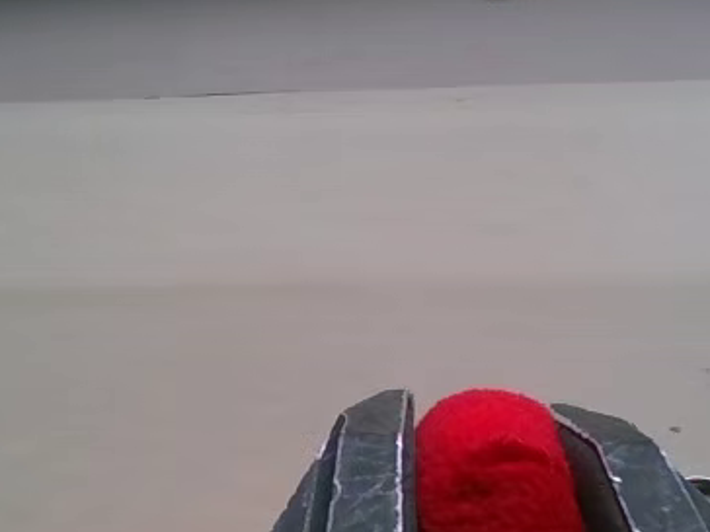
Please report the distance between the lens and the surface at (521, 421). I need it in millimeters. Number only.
76
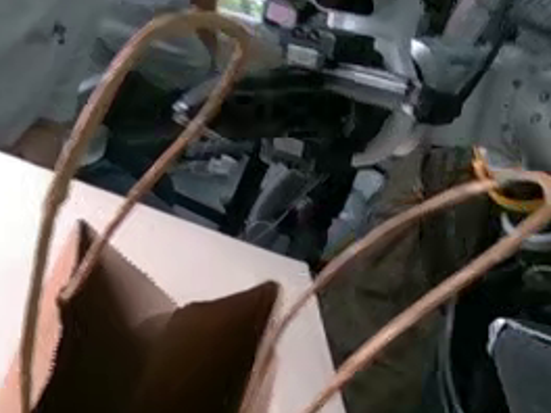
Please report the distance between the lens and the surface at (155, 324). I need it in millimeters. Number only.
275
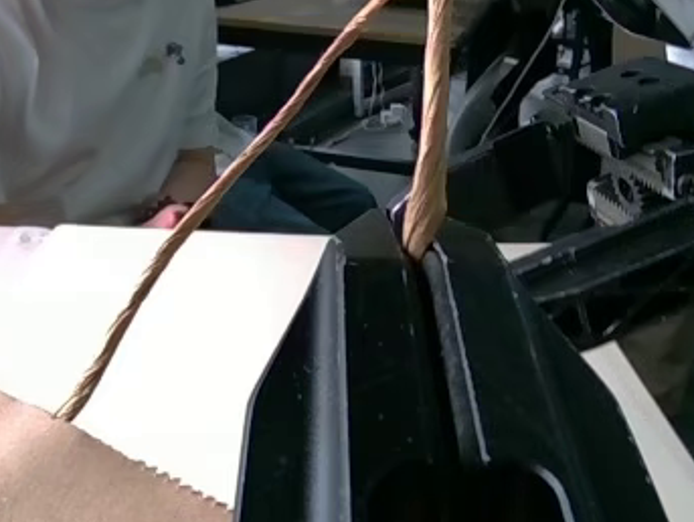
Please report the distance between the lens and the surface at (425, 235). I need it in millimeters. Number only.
85
